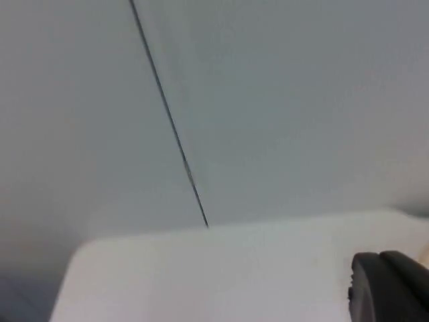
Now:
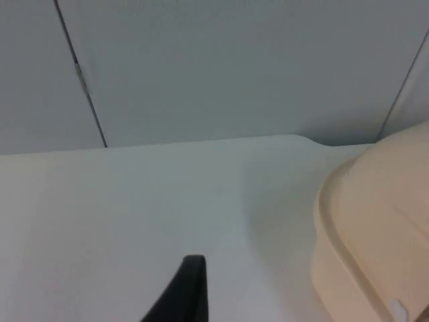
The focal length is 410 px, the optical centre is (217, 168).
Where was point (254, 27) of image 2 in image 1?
[335, 129]
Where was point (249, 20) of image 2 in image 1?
[330, 124]
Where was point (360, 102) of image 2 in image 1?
out of view
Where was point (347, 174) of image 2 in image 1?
out of view
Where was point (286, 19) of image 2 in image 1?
[365, 119]
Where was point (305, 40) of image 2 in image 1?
[386, 135]
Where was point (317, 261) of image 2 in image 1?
out of view
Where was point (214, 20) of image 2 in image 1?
[298, 127]
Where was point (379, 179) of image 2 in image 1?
out of view
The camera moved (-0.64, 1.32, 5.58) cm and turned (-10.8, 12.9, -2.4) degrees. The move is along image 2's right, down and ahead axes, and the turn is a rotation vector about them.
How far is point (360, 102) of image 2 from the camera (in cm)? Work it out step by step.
Same point in image 1: out of view, so can't triangulate
Estimated depth: about 55.5 cm
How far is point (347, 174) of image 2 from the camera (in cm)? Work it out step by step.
Same point in image 1: out of view, so can't triangulate
Estimated depth: about 34.3 cm
